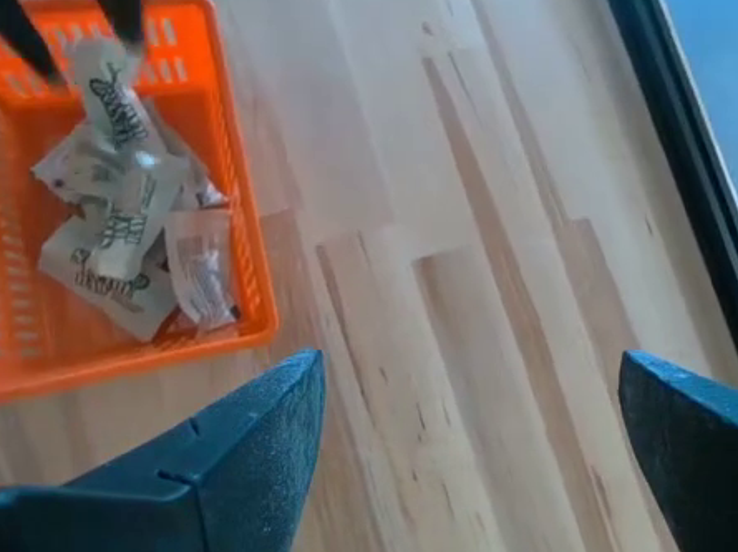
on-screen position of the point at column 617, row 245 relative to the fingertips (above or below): Above
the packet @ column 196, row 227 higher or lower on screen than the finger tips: Higher
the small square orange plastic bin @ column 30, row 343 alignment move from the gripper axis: Left: 18.2 centimeters; down: 5.2 centimeters
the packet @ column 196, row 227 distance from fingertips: 19.0 centimeters
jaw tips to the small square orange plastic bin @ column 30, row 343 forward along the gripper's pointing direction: 11.0 centimeters
